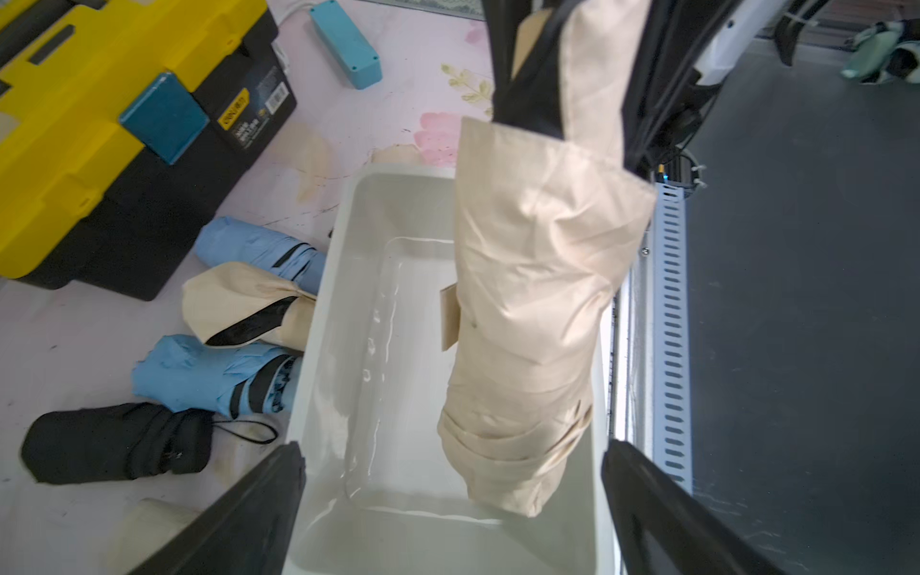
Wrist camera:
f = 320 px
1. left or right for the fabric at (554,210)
right
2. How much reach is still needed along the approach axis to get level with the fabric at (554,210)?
0.8 inches
